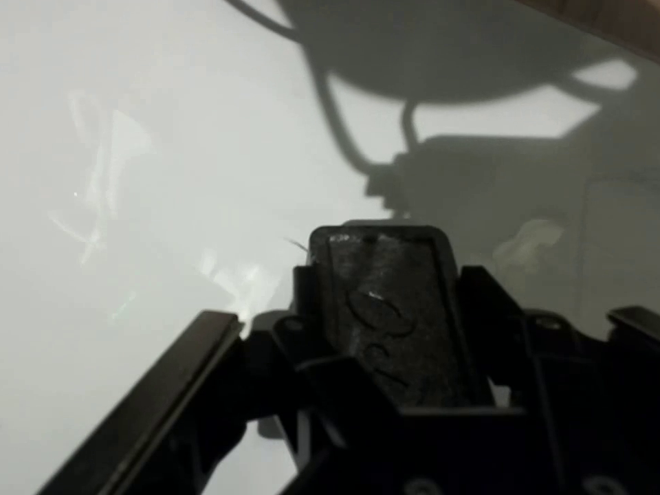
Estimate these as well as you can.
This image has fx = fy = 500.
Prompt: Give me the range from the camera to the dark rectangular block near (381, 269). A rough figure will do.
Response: About 17 cm

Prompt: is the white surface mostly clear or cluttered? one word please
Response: clear

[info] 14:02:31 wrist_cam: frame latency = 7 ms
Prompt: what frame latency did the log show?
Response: the log showed a frame latency of 7 ms.

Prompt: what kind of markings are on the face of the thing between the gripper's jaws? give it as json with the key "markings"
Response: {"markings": "dark curved lines"}

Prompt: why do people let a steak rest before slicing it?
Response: resting helps the meat hold on to more of its juices when you cut it.

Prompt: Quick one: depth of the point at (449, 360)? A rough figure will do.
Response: About 15 cm

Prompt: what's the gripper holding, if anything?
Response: it looks like it's holding a dark rectangular block with rounded corners.

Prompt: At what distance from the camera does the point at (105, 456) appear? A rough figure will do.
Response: About 8 cm

